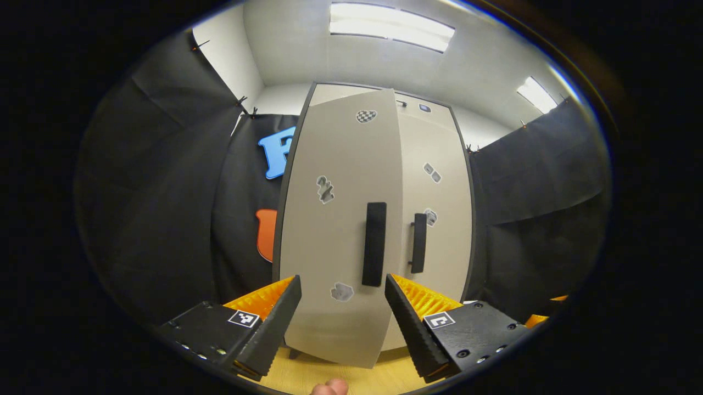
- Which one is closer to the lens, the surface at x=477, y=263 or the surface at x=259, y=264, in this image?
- The surface at x=259, y=264.
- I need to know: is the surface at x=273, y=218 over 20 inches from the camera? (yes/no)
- Yes.
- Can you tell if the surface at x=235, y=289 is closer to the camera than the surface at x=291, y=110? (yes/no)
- Yes.
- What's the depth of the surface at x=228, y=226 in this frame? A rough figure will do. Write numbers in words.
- Twenty-nine inches.
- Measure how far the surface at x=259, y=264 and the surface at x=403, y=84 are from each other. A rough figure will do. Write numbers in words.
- One hundred five inches.
